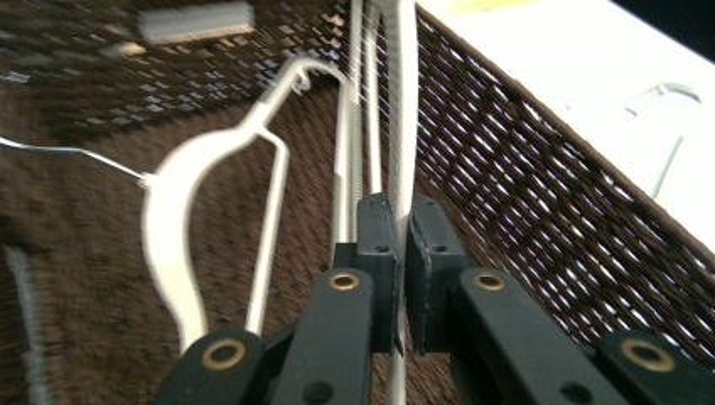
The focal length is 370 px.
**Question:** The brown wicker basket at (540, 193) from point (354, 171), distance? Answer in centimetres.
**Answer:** approx. 14.4 cm

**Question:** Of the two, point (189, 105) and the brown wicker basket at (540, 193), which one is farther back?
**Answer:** point (189, 105)

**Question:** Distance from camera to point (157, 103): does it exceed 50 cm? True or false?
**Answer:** false

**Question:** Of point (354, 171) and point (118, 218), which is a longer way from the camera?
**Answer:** point (354, 171)

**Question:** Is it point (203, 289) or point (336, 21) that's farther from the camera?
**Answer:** point (336, 21)

